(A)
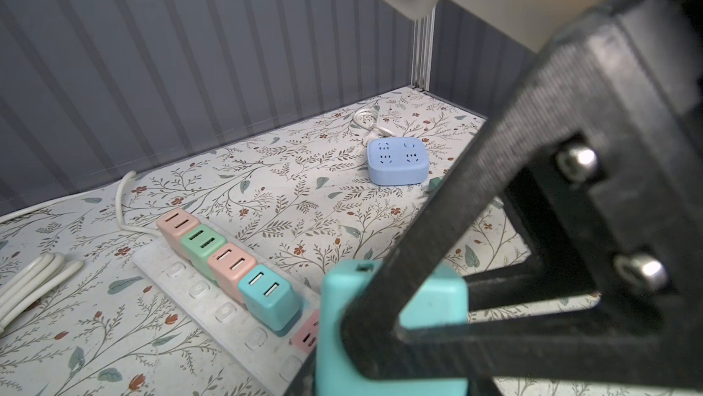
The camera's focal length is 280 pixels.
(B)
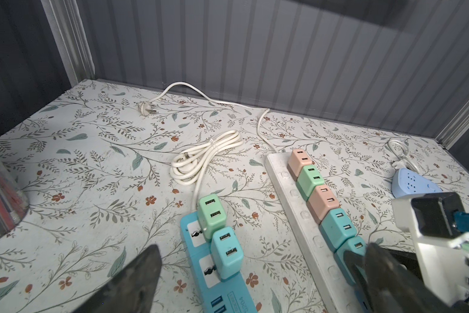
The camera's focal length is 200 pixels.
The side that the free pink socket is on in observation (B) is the right.
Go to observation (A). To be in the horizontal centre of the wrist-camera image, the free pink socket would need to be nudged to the right.
